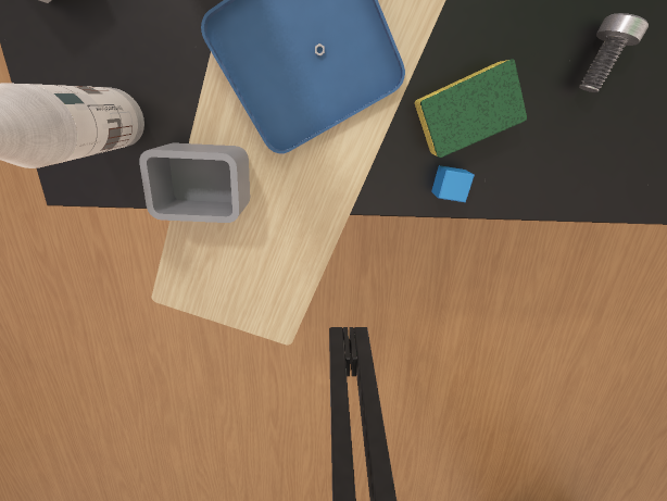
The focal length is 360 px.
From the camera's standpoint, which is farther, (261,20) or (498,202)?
(498,202)

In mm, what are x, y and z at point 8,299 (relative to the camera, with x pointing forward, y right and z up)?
(1210, -1112, -167)

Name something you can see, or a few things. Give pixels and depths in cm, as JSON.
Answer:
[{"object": "block", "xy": [452, 184], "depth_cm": 39.8}, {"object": "bin", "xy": [196, 182], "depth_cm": 42.2}, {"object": "tray", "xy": [289, 65], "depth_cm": 37.5}, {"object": "bottle", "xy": [55, 122], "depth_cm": 27.0}, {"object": "sponge", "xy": [472, 109], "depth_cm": 36.6}, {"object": "bolt", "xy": [613, 42], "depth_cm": 35.2}]

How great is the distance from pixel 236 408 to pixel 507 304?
3.586ft

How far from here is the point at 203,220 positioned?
0.383 metres

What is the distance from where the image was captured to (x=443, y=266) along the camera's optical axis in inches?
46.43

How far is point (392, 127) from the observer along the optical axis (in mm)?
405

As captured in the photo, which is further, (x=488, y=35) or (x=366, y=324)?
(x=366, y=324)

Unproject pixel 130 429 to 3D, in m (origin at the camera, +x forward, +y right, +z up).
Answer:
(1.456, -0.832, -0.735)

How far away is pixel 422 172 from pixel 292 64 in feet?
0.609

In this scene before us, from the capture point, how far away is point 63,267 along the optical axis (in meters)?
1.165

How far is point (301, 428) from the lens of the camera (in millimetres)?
1462

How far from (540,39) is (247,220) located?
14.73 inches

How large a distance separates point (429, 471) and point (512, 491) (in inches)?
16.28

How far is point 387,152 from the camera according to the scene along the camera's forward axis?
415 millimetres

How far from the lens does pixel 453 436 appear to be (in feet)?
4.879

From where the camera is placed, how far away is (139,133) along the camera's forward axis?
39.6cm

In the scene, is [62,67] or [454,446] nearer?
[62,67]
